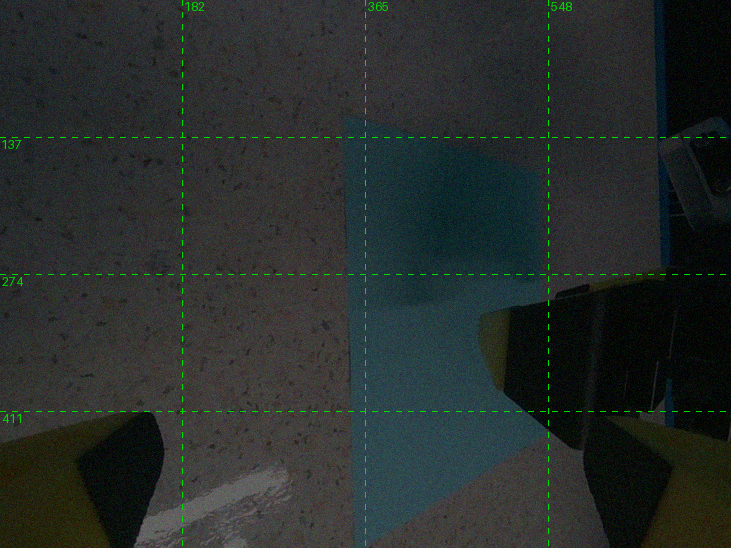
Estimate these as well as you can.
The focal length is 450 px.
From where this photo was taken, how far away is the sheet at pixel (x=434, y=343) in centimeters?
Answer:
24 cm
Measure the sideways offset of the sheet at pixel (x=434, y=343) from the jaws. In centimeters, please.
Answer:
Right 3 cm
